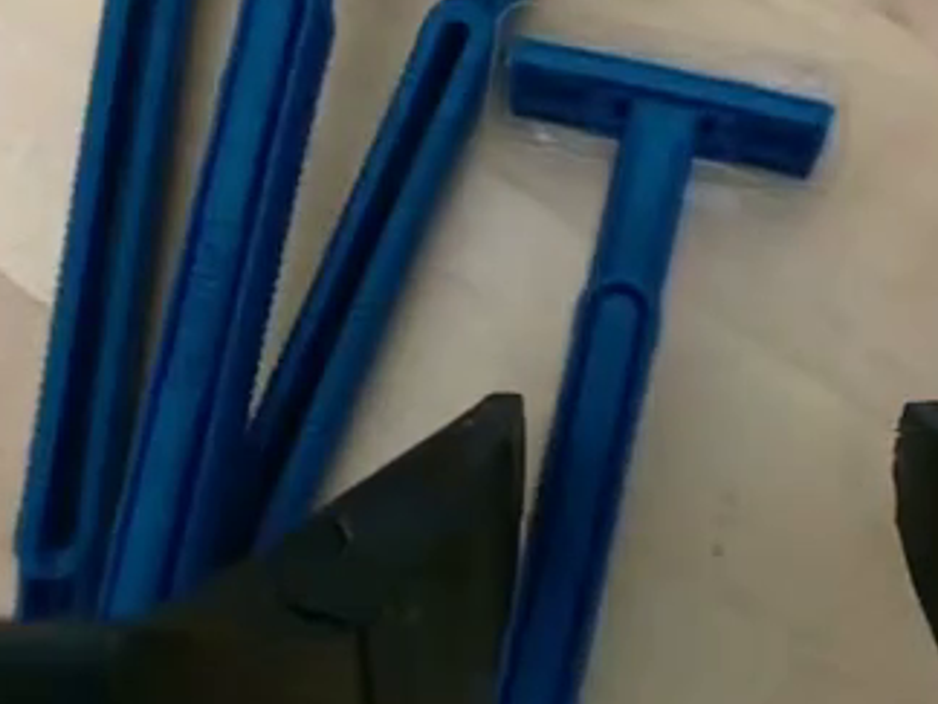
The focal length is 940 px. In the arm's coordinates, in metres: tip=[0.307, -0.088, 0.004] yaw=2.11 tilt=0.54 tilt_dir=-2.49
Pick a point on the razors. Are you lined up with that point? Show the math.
Razors: at (377, 241)
Where the gripper would land: (701, 432)
Error right in the image ≈ -0.041 m
Error up in the image ≈ 0.023 m
Image right, in the arm's axes = (cos(yaw), sin(yaw)) = (cos(2.11), sin(2.11)) = (-0.513, 0.858)
Image up, in the arm's axes = (-sin(yaw), cos(yaw)) = (-0.858, -0.513)
Move = error right * image right + error up * image up = -0.041 * (-0.513, 0.858) + 0.023 * (-0.858, -0.513) = (0.001, -0.047) m
Target = tip + move = (0.307, -0.088) + (0.001, -0.047) = (0.308, -0.135) m
Distance to move = sqrt(0.001^2 + (-0.047)^2) = 0.047 m
Lined up (within 0.02 m)? 0.047 >= 0.02, so no
